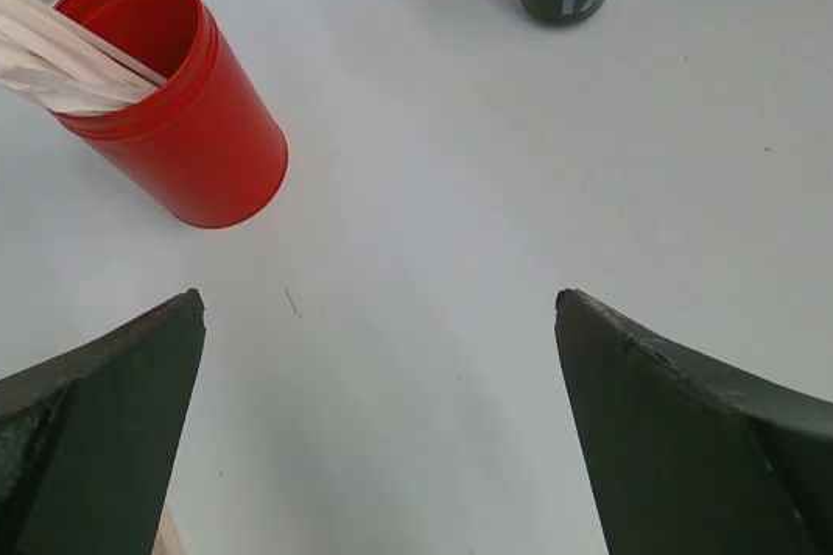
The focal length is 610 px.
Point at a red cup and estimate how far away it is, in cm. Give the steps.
Location: (200, 144)
Edges: (90, 145), (234, 58)
Apparent size = sqrt((234 - 90)^2 + (145 - 58)^2) = 168 px
True size ≈ 9.7 cm
Depth = focal length * true size / apparent size = 610 * 9.7 / 168 = 35.2 cm
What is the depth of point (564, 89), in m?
0.451
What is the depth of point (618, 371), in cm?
11.0
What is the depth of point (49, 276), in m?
0.470
